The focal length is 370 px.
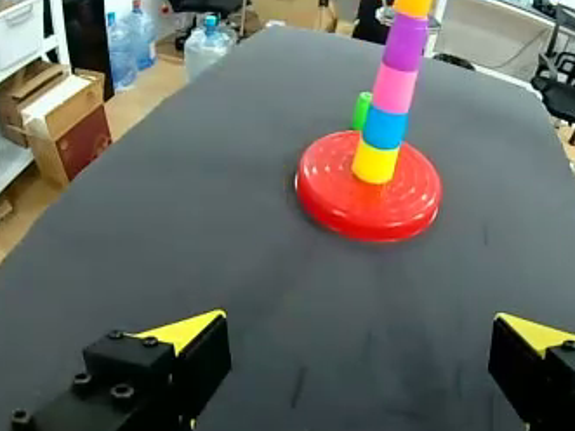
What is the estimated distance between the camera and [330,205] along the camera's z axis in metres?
0.38

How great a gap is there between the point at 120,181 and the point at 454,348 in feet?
1.36

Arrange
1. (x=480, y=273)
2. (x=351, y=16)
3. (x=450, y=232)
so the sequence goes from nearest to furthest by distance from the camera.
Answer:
1. (x=480, y=273)
2. (x=450, y=232)
3. (x=351, y=16)

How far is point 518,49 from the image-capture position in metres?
2.21

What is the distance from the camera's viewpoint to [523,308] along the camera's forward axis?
30.3cm

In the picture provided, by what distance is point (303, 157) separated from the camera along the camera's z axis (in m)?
0.44

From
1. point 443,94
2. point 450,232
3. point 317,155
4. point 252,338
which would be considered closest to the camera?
point 252,338

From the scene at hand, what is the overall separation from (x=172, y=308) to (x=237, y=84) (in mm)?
438

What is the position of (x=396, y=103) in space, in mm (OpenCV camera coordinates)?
(106, -112, 340)

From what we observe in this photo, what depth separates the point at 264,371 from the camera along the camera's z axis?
277mm

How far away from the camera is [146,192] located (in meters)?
0.42

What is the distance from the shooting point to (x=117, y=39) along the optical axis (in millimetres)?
2277

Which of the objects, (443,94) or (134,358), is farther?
(443,94)

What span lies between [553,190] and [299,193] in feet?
1.25

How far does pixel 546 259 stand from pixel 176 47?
124.10 inches

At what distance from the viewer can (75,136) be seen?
146.1 centimetres

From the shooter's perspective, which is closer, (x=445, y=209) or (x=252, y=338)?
(x=252, y=338)

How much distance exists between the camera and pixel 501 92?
689 mm

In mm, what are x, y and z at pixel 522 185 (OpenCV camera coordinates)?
(334, -41, 448)

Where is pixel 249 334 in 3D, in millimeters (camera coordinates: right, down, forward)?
(-36, 100, 299)

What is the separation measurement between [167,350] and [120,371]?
0.02 metres

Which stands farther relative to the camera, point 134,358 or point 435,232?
point 435,232

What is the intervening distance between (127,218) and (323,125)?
30.8cm
